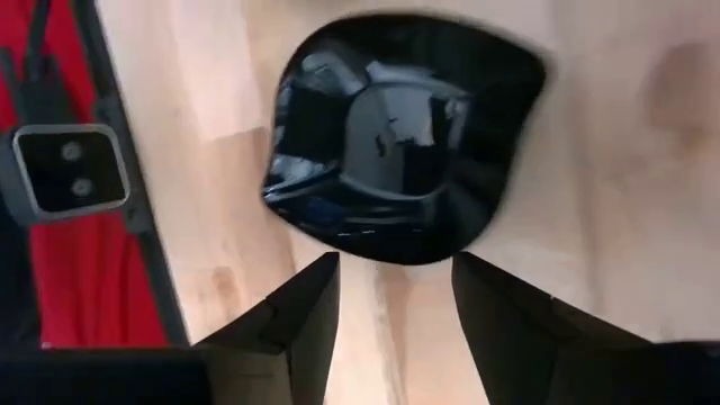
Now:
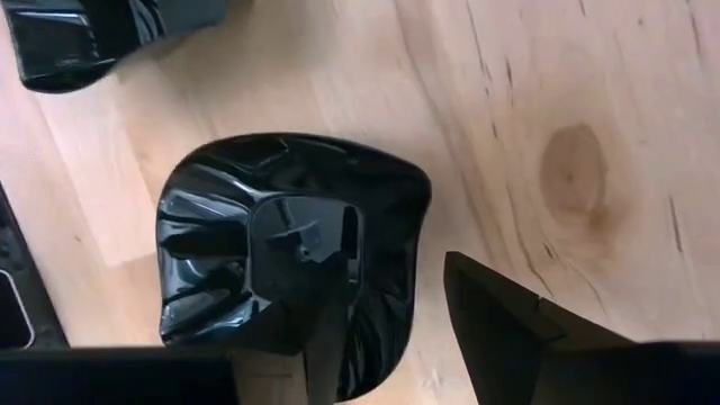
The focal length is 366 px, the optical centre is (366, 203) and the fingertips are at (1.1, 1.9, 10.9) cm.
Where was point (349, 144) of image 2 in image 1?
[476, 29]
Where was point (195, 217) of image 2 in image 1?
[314, 89]
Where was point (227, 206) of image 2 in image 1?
[345, 82]
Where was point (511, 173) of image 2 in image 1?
[618, 86]
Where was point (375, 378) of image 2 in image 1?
[449, 250]
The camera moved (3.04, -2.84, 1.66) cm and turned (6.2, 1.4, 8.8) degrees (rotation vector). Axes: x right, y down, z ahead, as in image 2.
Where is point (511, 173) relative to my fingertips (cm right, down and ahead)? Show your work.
In image 1: (618, 86)
Lens distortion: small
Corrected for the turn = (618, 86) rotated by (-6.2, -1.4, -8.8) degrees = (580, 95)
Parallax in y = 95 - 173 = -78 px
Pixels from centre = 95 - 203 = -108 px
Depth = (focal length · move down - pixels from centre · move ahead) / parallax = (366 · (-2.84) - (-108) · 1.66) / (-78) = (-1039.44 - (-179.28)) / (-78) = -860.16 / (-78) = 11.0 cm
Right of the camera = (x - centre x) · depth / focal length = (511 - 366) · 11.0 / 366 = 4.4 cm
Down from the camera = (y - centre y) · depth / focal length = (173 - 203) · 11.0 / 366 = -0.9 cm
From the fingertips = (right, down, depth) - fingertips = (4.4, -0.9, 11.0) - (1.1, 1.9, 10.9) = (3.3, -2.8, 0.1) cm
Between the fingers? no
